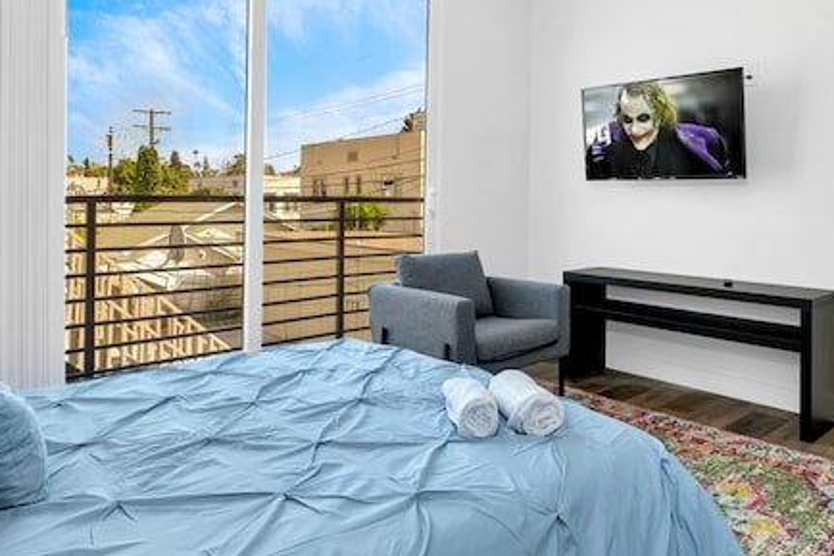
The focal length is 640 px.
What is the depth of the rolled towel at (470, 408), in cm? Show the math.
Endpoints: (470, 377), (470, 439)
Physical span ≈ 15.9 cm
Span in pixels = 439 - 377 = 62 px
Distance = focal length · physical span / span in pixels = 640 · 15.9 / 62 = 164.1 cm
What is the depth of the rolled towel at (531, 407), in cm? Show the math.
Endpoints: (490, 379), (559, 428)
Physical span ≈ 22.0 cm
Span in pixels = √((559 - 490)² + (428 - 379)²) = 85 px
Distance = focal length · physical span / span in pixels = 640 · 22.0 / 85 = 165.6 cm
